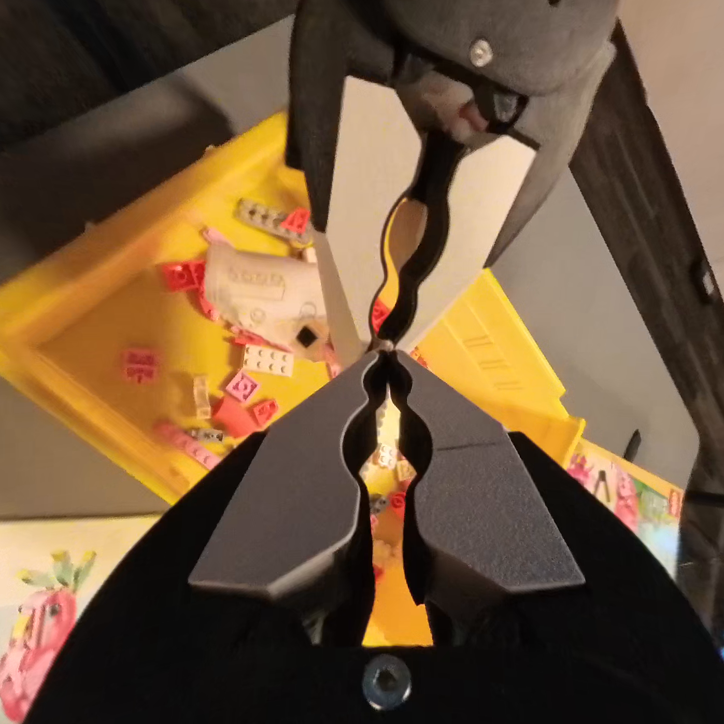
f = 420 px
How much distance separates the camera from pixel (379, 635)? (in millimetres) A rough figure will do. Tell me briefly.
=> It's about 269 mm away.
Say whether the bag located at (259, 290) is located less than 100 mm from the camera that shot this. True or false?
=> False.
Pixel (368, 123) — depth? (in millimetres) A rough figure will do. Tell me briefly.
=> Depth: 122 mm.
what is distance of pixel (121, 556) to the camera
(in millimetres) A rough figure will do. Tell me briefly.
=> About 233 mm.
